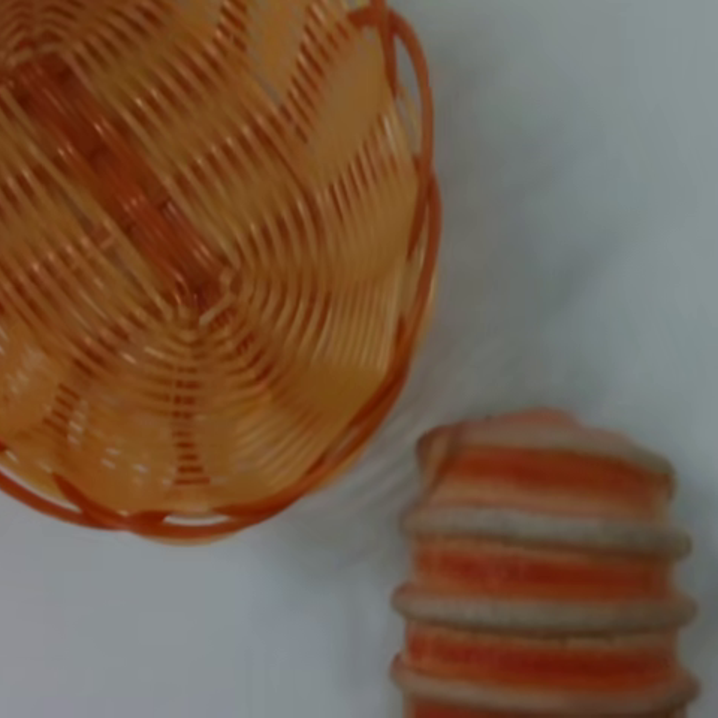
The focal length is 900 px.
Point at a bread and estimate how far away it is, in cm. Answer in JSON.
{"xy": [539, 597], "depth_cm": 17.3}
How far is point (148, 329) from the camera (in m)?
0.210
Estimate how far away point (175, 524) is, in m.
0.179
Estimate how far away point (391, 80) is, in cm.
18.5
